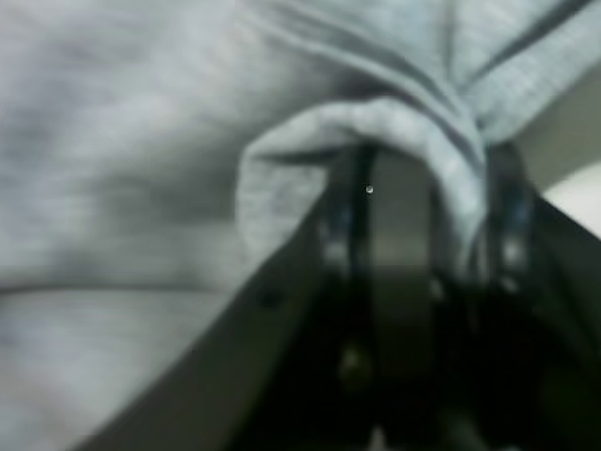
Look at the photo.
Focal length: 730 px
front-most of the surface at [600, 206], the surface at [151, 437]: The surface at [151, 437]
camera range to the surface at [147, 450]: 6.7 cm
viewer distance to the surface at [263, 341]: 8.0 cm
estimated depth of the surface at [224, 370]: 7.6 cm
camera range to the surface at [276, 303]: 8.6 cm
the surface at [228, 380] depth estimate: 7.4 cm
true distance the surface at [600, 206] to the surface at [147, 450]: 15.4 cm
